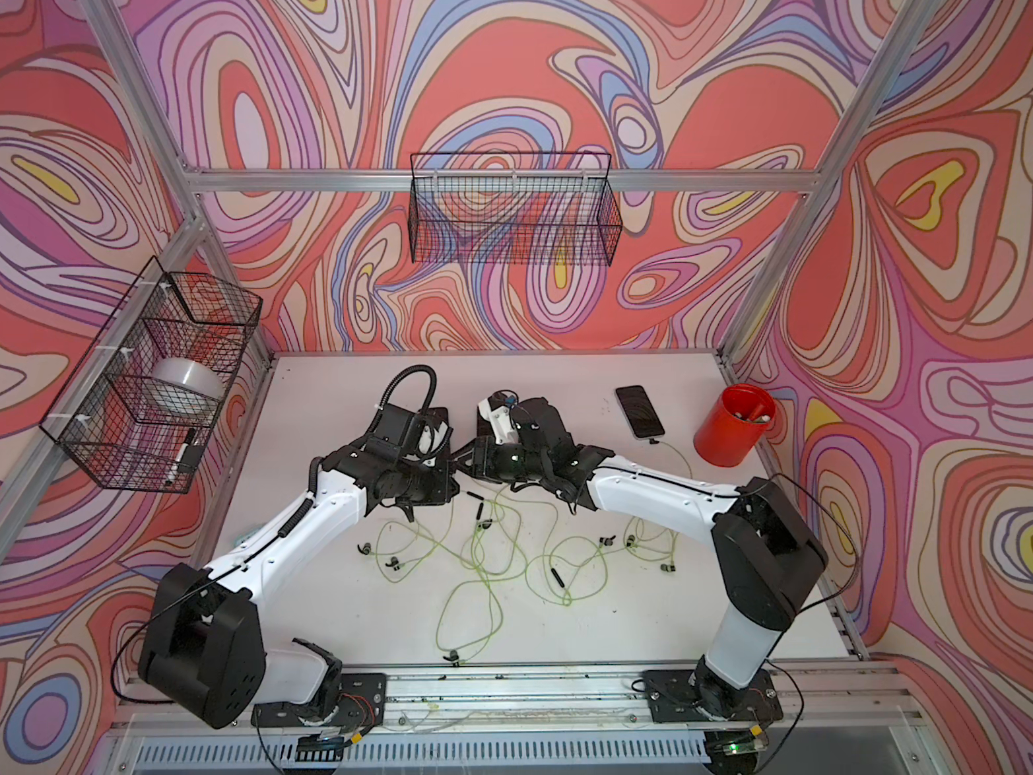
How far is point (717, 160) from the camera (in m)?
0.909
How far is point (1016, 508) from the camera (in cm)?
59.6
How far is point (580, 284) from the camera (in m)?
1.118
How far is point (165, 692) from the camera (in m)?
0.429
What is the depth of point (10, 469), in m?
0.584
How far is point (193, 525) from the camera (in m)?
0.968
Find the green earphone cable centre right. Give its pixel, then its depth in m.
(549, 554), 0.899 m
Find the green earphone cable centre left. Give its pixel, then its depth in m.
(464, 657), 0.796 m
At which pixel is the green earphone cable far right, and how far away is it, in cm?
(666, 564), 88.6 cm
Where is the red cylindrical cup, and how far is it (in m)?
(741, 414), 1.013 m
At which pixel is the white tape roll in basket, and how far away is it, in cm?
(192, 374), 75.4 cm
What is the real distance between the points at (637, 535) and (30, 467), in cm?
92.7
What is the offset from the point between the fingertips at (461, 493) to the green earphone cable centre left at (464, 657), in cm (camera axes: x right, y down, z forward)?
0.6, 26.4, -3.0
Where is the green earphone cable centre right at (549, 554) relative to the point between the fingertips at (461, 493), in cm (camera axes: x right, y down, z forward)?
16.2, 12.7, 7.3
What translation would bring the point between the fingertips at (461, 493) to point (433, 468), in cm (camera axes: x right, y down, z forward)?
-4.1, -5.4, -7.7
